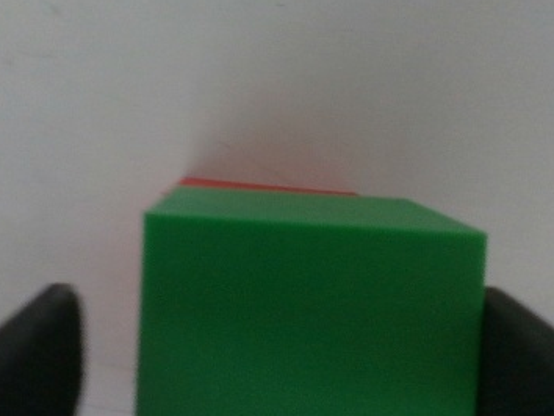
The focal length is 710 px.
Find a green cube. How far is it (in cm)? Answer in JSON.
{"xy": [315, 290], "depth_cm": 11.6}
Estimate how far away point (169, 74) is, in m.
0.203
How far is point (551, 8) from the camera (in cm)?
20.3
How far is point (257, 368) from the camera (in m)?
0.117
